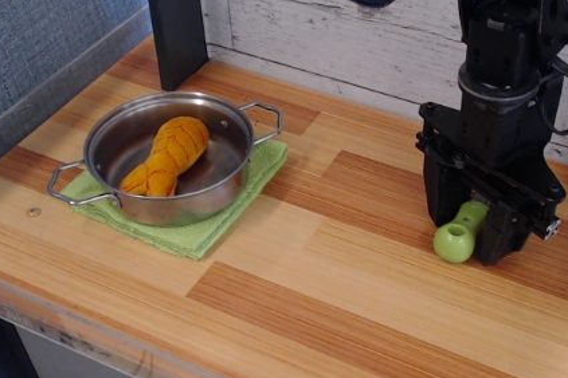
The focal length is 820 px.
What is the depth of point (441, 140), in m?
0.458
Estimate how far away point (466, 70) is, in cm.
40.0
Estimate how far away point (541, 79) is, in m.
0.405
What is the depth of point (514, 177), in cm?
41.7
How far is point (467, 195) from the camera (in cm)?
48.8
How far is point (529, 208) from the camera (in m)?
0.426
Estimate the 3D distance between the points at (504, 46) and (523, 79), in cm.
2.3
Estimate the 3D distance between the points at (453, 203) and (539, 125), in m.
0.077
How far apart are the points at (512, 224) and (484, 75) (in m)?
0.081
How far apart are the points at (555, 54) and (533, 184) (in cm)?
6.5
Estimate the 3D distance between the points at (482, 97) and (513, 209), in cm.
6.4
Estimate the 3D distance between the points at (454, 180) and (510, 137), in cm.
6.0
